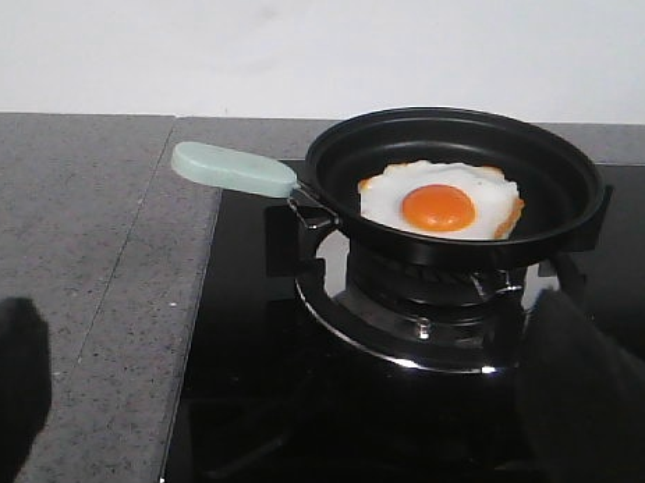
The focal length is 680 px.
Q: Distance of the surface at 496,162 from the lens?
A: 17.9 inches
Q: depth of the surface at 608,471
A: 3.3 inches
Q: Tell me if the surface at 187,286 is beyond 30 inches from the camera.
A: No
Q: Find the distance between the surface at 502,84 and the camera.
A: 26.1 inches
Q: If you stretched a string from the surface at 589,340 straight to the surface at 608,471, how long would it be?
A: 0.6 inches
